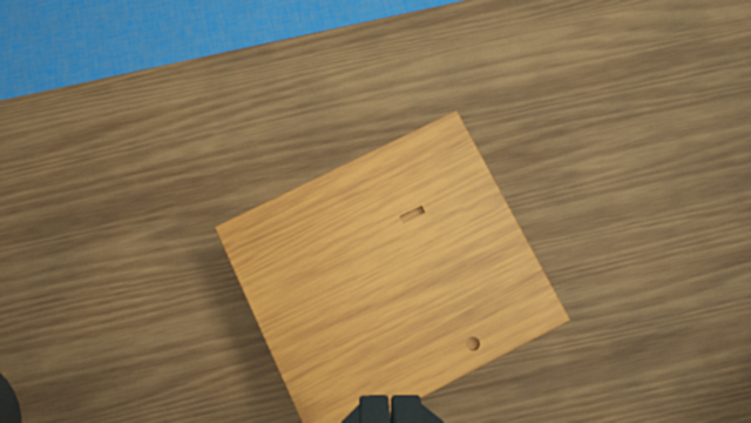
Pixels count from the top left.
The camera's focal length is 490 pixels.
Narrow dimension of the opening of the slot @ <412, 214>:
4 mm
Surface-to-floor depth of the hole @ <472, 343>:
4 mm
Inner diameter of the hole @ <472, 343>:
7 mm
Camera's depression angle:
82 deg
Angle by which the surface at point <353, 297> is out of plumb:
90 deg
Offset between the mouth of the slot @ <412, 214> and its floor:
4 mm
